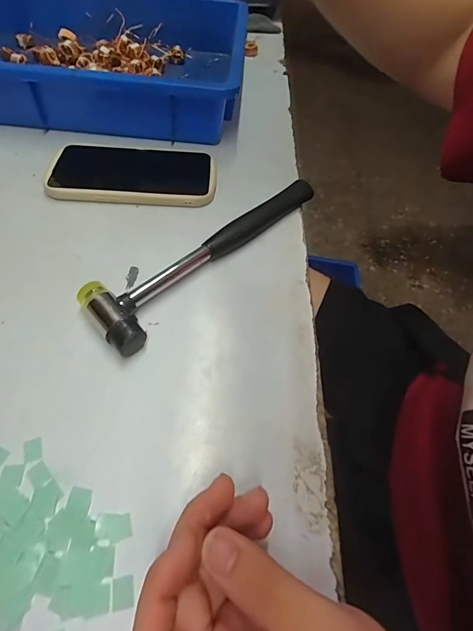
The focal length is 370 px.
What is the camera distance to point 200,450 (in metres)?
0.24

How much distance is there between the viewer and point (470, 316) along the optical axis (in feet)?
3.94

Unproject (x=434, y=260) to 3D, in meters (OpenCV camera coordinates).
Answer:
(0.695, -0.213, 1.326)

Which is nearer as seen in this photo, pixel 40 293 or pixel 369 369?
pixel 40 293

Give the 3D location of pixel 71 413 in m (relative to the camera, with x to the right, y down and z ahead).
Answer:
(-0.105, 0.058, 0.240)

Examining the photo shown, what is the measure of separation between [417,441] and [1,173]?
473 mm

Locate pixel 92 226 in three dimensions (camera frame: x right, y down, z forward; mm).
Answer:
(-134, -84, 319)

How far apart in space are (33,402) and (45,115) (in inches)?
12.20

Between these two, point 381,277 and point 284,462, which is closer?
point 284,462

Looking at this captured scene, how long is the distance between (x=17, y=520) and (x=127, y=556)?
6.1cm

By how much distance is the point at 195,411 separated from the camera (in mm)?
249

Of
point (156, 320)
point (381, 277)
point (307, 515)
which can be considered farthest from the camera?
point (381, 277)

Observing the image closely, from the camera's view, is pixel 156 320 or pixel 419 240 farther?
pixel 419 240

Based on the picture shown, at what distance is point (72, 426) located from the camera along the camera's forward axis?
0.24m

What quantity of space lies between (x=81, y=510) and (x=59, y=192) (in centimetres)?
26.0

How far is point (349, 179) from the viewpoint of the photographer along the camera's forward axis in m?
1.51

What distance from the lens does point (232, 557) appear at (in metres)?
0.17

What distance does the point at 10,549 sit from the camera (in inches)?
8.02

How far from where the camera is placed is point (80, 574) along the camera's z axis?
0.20 meters

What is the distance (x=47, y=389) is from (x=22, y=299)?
8.0 centimetres

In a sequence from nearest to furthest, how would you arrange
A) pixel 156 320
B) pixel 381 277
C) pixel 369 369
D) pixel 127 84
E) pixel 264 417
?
pixel 264 417
pixel 156 320
pixel 127 84
pixel 369 369
pixel 381 277

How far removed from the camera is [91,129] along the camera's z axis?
38.2cm
